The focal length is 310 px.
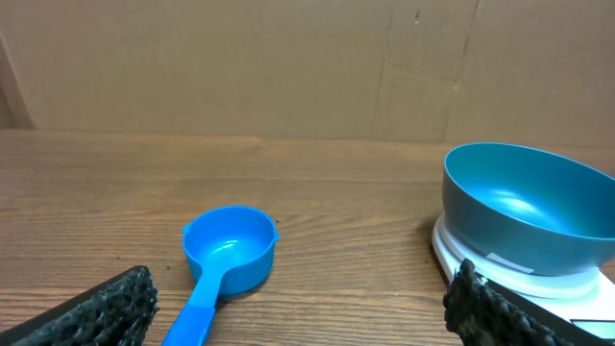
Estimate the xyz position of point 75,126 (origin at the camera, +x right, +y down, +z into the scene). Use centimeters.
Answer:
(-45.9, -9.4, 60.8)

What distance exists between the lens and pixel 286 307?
0.28 m

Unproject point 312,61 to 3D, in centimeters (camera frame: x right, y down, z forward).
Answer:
(0.7, -20.3, 55.9)

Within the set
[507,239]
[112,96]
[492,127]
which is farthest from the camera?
[492,127]

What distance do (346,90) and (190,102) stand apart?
0.29 meters

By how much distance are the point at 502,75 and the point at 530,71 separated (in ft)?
0.18

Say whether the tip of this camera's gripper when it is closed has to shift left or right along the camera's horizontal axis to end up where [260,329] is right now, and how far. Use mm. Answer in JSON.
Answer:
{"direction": "left", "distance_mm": 40}

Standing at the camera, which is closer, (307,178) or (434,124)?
(307,178)

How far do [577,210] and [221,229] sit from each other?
0.38m

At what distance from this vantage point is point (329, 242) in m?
0.36

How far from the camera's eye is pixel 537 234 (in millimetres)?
241

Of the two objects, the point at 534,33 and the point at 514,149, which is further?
the point at 534,33

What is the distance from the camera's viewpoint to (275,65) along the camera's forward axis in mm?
562

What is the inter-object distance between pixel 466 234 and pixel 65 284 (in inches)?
15.08

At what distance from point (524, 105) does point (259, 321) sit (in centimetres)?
63.2

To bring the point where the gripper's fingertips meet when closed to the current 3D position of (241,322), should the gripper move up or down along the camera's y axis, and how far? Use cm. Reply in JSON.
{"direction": "down", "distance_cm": 9.4}

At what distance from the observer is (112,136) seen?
1.921 ft

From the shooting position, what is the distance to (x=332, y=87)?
58.3 centimetres

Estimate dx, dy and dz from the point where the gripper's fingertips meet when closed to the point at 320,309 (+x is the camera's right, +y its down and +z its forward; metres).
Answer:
(0.011, 0.089, 0.187)

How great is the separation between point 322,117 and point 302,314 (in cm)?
40.9

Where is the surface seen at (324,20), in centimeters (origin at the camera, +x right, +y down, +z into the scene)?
(2.6, -26.0, 52.8)

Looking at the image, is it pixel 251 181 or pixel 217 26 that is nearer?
pixel 251 181

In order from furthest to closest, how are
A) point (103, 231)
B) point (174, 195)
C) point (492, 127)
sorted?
point (492, 127) → point (174, 195) → point (103, 231)

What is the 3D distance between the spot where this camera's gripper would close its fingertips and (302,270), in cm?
23.6

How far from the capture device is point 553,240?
0.24m

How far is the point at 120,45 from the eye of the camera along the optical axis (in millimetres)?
540

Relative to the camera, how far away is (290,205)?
1.384 ft
